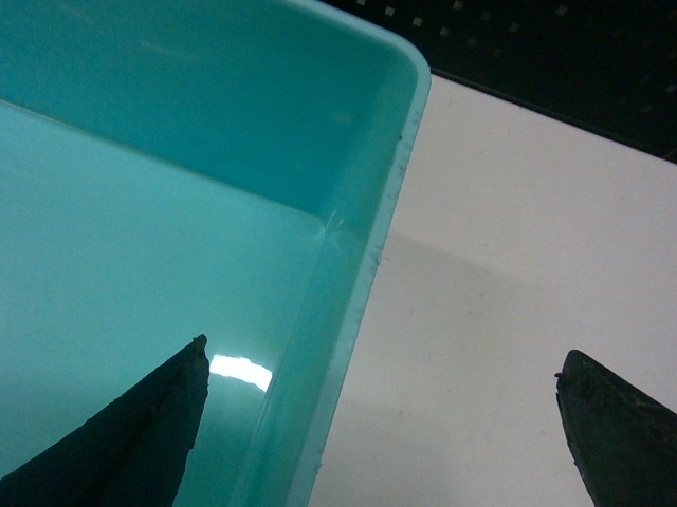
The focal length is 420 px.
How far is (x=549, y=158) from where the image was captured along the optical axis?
257mm

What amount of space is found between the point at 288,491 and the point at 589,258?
0.718ft

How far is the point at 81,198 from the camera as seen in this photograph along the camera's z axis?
0.18 m

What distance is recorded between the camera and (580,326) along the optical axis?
8.51 inches

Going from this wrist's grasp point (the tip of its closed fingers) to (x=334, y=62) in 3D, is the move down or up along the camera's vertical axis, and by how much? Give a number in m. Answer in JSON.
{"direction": "up", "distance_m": 0.083}

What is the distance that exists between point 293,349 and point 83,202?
112mm

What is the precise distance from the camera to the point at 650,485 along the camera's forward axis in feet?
0.24

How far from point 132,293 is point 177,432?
105 millimetres

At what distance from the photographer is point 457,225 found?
0.22m

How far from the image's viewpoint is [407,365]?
18.9 cm

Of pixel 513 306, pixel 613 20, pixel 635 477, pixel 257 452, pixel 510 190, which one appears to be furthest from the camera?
pixel 613 20

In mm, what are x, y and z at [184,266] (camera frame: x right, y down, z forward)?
(-69, 2, 181)

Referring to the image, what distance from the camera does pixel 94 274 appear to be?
0.17m

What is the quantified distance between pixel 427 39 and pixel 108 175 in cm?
48.4

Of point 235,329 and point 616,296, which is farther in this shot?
point 616,296

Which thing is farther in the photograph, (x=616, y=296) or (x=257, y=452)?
(x=616, y=296)

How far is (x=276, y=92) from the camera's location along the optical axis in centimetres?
14.1

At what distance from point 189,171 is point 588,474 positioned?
7.30 inches

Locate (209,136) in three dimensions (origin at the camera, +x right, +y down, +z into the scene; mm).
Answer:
(-56, -52, 174)

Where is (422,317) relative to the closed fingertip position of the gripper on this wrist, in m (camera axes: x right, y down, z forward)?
(0.027, 0.003, 0.098)

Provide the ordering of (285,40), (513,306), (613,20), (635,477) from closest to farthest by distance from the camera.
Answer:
(635,477), (285,40), (513,306), (613,20)

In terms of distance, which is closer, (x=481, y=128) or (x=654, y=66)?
(x=481, y=128)

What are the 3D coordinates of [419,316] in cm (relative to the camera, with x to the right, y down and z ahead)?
(3.4, 2.5, 19.9)

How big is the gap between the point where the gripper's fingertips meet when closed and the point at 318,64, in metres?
0.09

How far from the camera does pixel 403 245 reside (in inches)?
8.34

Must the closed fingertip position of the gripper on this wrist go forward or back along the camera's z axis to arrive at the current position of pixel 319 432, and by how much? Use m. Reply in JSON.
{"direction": "back", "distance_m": 0.022}

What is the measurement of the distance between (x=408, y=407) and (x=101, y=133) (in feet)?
0.61
